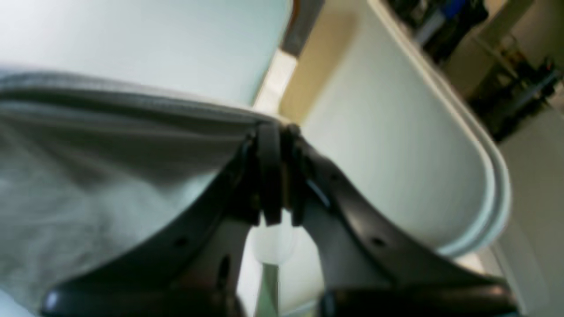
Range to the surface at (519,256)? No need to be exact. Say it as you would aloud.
ninety-four centimetres
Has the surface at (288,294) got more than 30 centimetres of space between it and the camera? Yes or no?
yes
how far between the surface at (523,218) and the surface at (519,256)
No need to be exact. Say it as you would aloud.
sixteen centimetres
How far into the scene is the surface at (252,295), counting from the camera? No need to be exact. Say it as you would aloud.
fifty centimetres
